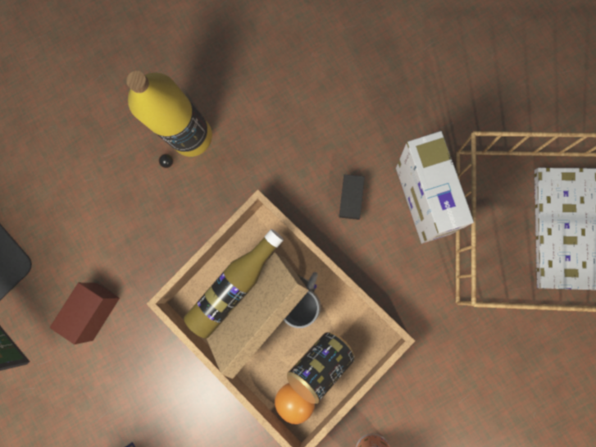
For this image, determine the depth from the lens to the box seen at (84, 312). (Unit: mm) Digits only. 1043
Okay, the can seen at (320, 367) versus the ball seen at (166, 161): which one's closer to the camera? can
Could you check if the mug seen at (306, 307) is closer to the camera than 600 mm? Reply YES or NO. NO
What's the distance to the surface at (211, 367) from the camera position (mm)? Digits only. 1017
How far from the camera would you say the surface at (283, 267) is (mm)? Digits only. 988
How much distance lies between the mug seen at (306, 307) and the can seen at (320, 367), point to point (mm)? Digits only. 151
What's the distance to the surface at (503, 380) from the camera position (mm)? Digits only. 1043
